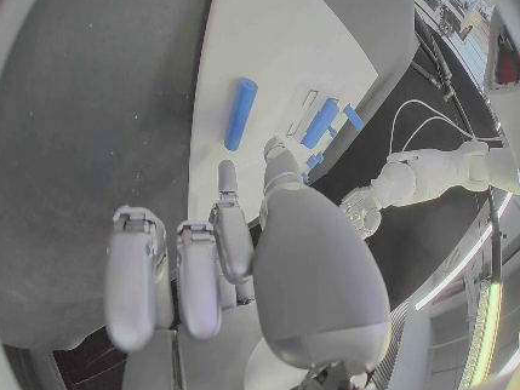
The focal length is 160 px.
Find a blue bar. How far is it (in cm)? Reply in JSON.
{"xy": [246, 89], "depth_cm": 10.3}
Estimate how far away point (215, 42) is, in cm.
7.6
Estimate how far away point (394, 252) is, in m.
0.86
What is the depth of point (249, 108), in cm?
11.5
